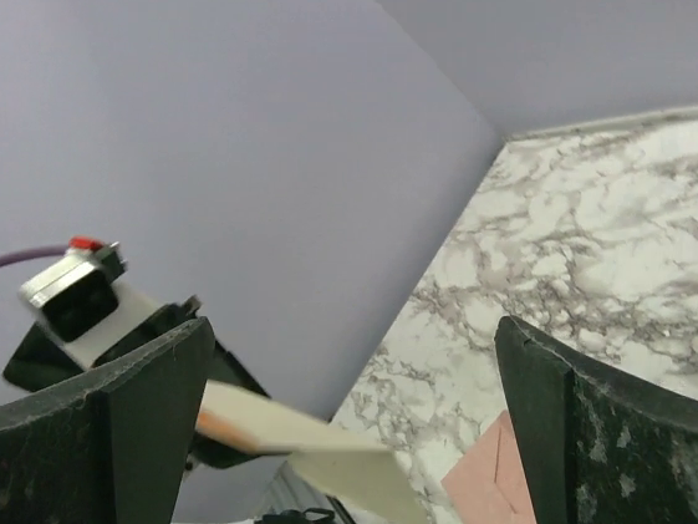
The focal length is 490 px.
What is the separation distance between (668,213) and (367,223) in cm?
48.6

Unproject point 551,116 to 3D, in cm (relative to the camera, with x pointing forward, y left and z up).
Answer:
(85.6, -36.4, 26.1)

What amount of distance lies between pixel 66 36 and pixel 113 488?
76.0cm

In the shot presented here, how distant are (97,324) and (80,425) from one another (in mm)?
248

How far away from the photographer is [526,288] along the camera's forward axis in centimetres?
69.4

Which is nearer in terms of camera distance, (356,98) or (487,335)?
(487,335)

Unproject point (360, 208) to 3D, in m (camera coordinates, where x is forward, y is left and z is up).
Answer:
(0.897, -0.021, 0.098)

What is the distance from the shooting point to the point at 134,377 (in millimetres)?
103

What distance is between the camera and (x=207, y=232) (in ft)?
2.593

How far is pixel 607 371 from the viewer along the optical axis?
0.313 feet

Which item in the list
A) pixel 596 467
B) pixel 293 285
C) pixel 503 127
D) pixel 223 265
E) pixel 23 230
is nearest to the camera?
pixel 596 467

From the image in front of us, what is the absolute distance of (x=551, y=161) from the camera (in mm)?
816

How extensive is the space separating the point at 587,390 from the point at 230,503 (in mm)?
923

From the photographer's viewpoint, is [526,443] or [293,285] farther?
[293,285]

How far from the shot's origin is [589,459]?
84mm

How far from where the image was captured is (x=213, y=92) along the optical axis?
2.517ft

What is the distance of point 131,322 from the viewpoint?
1.035 ft
